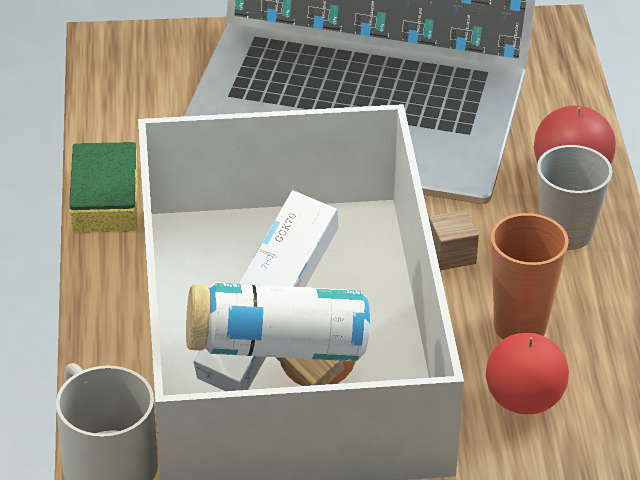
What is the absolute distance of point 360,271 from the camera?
6.570 feet

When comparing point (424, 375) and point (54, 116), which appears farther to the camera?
point (54, 116)

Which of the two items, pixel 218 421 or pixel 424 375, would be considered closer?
pixel 218 421

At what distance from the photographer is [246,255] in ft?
6.62

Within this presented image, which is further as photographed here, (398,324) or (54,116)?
(54,116)

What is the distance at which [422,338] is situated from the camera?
6.316 feet

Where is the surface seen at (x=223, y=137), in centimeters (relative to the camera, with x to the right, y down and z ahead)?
(-9.4, -10.0, 200.6)

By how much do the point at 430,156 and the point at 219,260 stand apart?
262 mm

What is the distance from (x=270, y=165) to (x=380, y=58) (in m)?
0.27

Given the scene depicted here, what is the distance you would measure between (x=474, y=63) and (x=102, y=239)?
0.48m

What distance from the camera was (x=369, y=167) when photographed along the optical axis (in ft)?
6.73

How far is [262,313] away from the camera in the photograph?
174.8 cm

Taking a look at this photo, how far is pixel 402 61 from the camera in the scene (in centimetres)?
224.3

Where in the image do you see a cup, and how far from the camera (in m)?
(573,189), 2.050 m

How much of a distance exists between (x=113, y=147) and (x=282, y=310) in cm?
41.1

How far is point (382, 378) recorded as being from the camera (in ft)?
6.21

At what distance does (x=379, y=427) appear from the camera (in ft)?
5.76

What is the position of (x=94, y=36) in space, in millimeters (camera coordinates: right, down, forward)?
(-252, -227, 2291)
